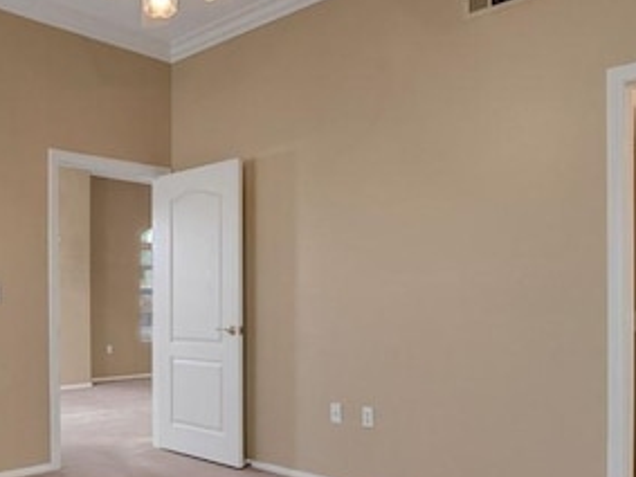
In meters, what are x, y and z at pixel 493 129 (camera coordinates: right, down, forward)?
(0.87, -0.54, 3.65)

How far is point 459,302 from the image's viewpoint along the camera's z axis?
369cm

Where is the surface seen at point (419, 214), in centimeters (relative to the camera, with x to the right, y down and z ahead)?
(54, -12, 390)

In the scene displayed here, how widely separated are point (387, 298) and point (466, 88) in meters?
1.20

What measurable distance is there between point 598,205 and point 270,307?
2.14 meters

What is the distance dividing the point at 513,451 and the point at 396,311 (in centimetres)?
97

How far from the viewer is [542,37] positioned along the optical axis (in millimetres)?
3528

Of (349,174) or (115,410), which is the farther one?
(115,410)

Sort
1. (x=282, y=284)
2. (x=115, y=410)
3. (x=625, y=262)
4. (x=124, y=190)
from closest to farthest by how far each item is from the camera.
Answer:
(x=625, y=262)
(x=282, y=284)
(x=115, y=410)
(x=124, y=190)

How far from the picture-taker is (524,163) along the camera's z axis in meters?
3.54

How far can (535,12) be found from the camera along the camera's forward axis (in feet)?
11.7

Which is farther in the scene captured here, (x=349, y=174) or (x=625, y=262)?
(x=349, y=174)

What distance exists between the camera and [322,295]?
4296 millimetres

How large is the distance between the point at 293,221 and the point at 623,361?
213 cm

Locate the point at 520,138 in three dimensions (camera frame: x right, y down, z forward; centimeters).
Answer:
(98, -48, 356)

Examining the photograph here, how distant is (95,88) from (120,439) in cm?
276

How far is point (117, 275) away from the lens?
954 centimetres

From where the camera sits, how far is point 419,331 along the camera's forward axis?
12.6 feet

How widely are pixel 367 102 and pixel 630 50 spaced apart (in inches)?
55.6

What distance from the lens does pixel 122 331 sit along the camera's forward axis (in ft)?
31.2

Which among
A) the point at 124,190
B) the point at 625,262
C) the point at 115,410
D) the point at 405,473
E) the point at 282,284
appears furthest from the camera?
the point at 124,190

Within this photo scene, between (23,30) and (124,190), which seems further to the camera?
(124,190)

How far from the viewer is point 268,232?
4.64 m
